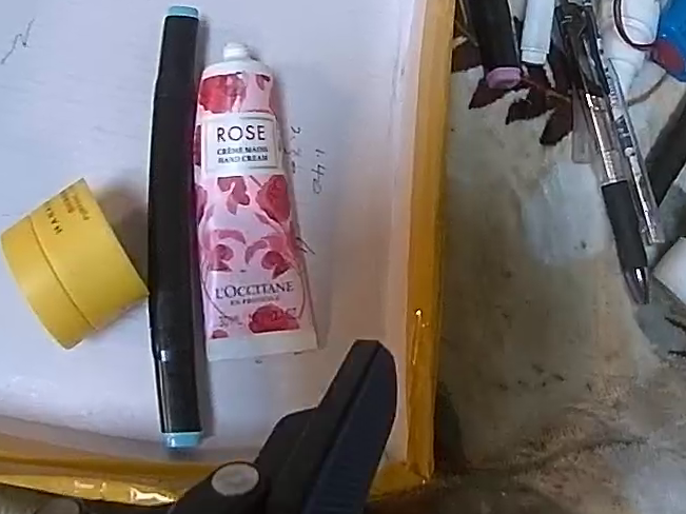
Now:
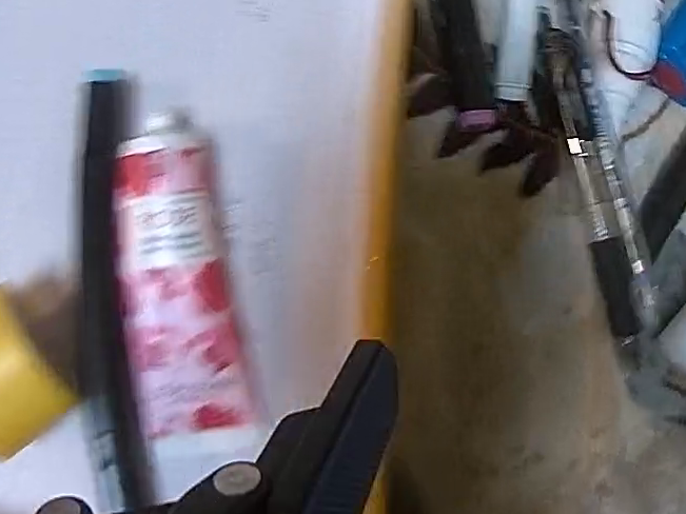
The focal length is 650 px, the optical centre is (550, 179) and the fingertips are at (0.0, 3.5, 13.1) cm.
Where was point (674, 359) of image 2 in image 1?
[674, 293]
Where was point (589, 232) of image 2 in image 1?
[601, 177]
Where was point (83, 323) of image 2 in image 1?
[156, 224]
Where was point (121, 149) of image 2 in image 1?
[199, 72]
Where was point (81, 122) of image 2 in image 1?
[161, 49]
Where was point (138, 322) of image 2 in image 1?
[208, 225]
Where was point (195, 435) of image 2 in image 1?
[253, 337]
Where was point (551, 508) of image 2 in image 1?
[573, 420]
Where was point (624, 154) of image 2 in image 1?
[629, 115]
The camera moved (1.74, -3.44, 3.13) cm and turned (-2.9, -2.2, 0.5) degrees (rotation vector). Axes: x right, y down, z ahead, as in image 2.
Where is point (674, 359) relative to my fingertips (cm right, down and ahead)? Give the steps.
Same point in image 1: (674, 293)
Lens distortion: small
With the camera's turn undone = (674, 293) rotated by (2.9, 2.2, -0.5) degrees = (700, 259)
Parallax in y = 259 - 359 = -100 px
Pixels from centre = 259 - 179 = 80 px
Depth = (focal length · move down - pixels from centre · move ahead) / parallax = (650 · (-3.44) - 80 · 3.13) / (-100) = (-2236 - 250.4) / (-100) = -2486.4 / (-100) = 24.9 cm
Right of the camera ≈ 5.0 cm
Down from the camera ≈ 7.2 cm
From the fingertips = (right, down, depth) - fingertips = (5.0, 7.2, 24.9) - (0.0, 3.5, 13.1) = (5.0, 3.7, 11.8) cm
Would the fingertips close on that exact spot? no
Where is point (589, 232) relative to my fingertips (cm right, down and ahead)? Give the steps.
Same point in image 1: (601, 177)
Lens distortion: small
With the camera's turn undone = (601, 177) rotated by (2.9, 2.2, -0.5) degrees = (626, 143)
Parallax in y = 143 - 232 = -89 px
Pixels from centre = 143 - 179 = -36 px
Depth = (focal length · move down - pixels from centre · move ahead) / parallax = (650 · (-3.44) - (-36) · 3.13) / (-89) = (-2236 - (-112.68)) / (-89) = -2123.32 / (-89) = 23.9 cm
Right of the camera = (x - centre x) · depth / focal length = (589 - 550) · 23.9 / 650 = 1.4 cm
Down from the camera = (y - centre y) · depth / focal length = (232 - 179) · 23.9 / 650 = 1.9 cm
From the fingertips = (right, down, depth) - fingertips = (1.4, 1.9, 23.9) - (0.0, 3.5, 13.1) = (1.4, -1.6, 10.8) cm
Would the fingertips close on that exact spot? no
